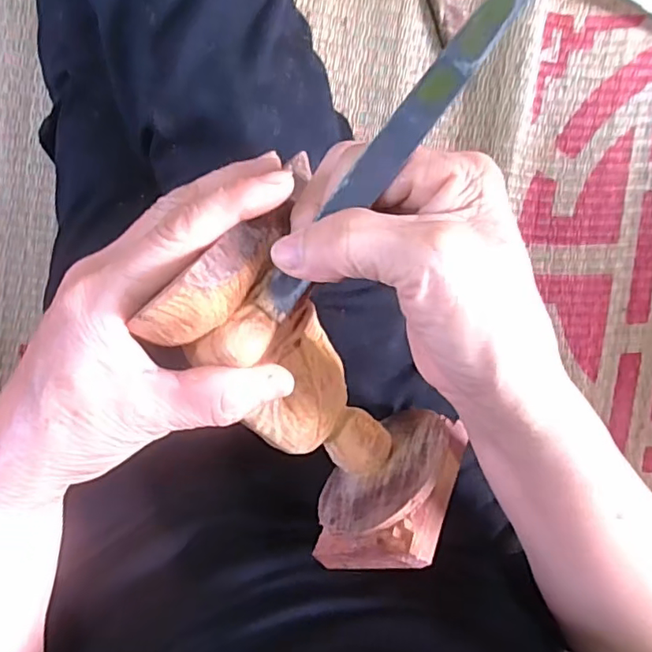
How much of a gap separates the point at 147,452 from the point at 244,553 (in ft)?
0.300

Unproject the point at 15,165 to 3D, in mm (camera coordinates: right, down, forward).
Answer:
(-238, -123, 418)

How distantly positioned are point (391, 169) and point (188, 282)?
8.1cm

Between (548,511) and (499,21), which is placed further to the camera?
(548,511)

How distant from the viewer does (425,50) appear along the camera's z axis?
431 millimetres

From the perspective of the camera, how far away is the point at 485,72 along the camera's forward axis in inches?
17.10

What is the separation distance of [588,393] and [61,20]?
19.66 inches

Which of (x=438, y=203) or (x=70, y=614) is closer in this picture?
(x=438, y=203)

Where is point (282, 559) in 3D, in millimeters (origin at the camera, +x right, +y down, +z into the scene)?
(-24, 127, 313)

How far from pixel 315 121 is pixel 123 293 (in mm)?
137

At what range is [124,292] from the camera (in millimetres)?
197

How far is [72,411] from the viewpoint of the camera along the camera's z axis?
202mm

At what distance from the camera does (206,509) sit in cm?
34.0

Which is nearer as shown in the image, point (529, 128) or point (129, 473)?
point (129, 473)

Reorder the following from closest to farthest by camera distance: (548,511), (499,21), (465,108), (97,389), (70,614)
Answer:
1. (499,21)
2. (97,389)
3. (548,511)
4. (70,614)
5. (465,108)

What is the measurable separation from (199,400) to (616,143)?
42.3 cm

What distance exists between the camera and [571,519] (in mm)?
238

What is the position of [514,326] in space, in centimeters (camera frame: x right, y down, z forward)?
(6.5, 0.0, 19.7)

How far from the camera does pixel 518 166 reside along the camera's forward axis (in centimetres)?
45.1

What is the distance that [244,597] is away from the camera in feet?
0.994

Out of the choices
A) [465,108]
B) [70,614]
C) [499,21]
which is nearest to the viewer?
[499,21]

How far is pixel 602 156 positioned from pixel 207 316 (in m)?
0.402

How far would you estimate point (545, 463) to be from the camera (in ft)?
0.732
